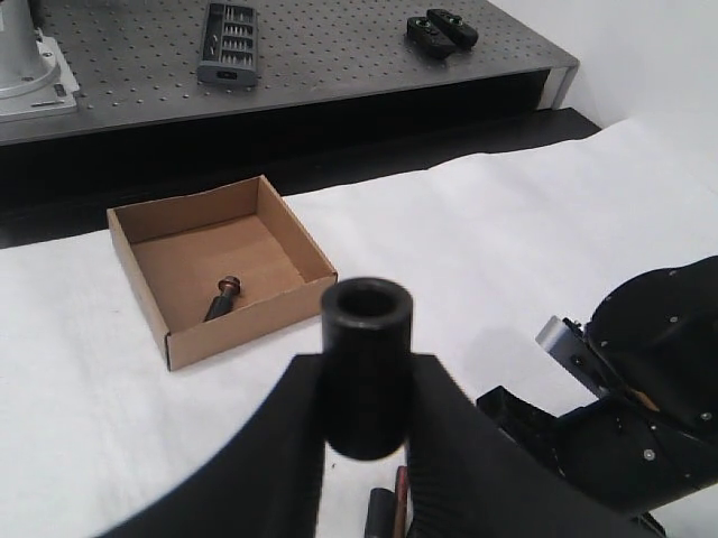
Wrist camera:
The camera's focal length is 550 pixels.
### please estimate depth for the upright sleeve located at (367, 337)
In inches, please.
It's roughly 3.9 inches from the lens.

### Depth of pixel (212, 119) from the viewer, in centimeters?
About 60.7 centimeters.

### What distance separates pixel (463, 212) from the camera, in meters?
0.643 meters from the camera.

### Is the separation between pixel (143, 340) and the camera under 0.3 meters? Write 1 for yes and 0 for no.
0

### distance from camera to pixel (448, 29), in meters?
That's 0.831 meters.

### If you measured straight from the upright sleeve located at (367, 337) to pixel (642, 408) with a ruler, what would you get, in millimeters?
It's about 234 millimeters.

